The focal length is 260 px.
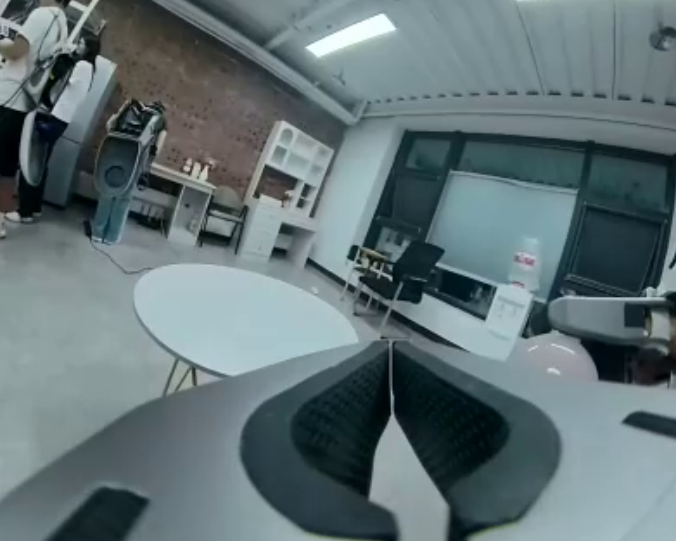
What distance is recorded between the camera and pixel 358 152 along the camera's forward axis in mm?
3952

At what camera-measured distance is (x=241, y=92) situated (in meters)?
3.077

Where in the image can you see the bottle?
(562, 360)

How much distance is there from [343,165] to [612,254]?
397.8cm

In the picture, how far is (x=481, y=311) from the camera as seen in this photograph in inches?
106.34

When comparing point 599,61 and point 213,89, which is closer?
point 599,61

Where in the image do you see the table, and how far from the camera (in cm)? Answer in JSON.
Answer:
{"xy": [234, 311], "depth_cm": 59.5}

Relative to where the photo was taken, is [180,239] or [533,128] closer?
[533,128]

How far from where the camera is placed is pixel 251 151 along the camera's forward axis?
3540mm

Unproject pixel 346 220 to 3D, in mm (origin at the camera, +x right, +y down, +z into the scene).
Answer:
(122, -761, 3956)

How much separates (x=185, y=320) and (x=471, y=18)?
2.712 metres

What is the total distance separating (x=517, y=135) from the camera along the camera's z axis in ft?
8.021

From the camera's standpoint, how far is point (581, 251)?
6.364 feet

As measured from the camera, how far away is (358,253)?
125.80 inches

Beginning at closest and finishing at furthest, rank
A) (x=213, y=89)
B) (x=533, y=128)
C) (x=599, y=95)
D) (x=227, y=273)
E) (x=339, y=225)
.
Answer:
(x=227, y=273), (x=599, y=95), (x=533, y=128), (x=213, y=89), (x=339, y=225)

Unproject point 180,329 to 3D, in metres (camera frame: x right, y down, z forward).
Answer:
(-0.271, 0.107, 0.439)

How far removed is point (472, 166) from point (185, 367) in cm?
349.9

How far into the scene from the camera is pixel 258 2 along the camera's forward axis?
2.051 meters

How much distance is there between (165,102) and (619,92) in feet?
16.609
